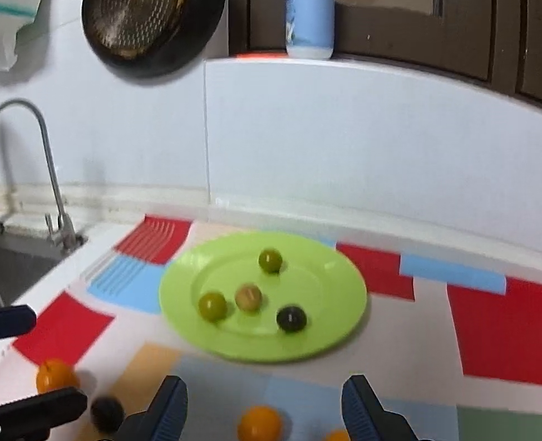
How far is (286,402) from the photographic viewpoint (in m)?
0.241

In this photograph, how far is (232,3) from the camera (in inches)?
16.65

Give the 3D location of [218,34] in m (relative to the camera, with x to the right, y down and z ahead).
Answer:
(-0.068, -0.260, 0.420)

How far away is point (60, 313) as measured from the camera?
312 mm

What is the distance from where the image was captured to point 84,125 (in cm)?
49.5

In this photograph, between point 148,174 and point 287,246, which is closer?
point 287,246

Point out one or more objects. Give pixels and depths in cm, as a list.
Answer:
- patterned mat (515, 336): 30.4 cm
- round oranges (259, 426): 19.6 cm
- green plate (343, 297): 34.5 cm
- round lime-green plastic plate (332, 336): 28.6 cm
- hanging pan (148, 7): 34.7 cm

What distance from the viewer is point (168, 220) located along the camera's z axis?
49.5cm

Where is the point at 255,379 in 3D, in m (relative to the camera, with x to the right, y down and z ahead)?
(-0.013, 0.130, 0.261)

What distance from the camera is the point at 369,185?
1.380 ft

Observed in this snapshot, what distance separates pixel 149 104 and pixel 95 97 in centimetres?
10.4

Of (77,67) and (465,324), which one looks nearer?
(465,324)

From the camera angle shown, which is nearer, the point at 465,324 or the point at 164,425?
the point at 164,425

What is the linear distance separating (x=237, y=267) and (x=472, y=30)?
445 mm

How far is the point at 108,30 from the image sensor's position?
1.223 feet

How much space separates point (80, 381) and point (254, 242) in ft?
0.870

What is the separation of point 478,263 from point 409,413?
0.253 meters

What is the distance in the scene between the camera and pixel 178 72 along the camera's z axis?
0.422m
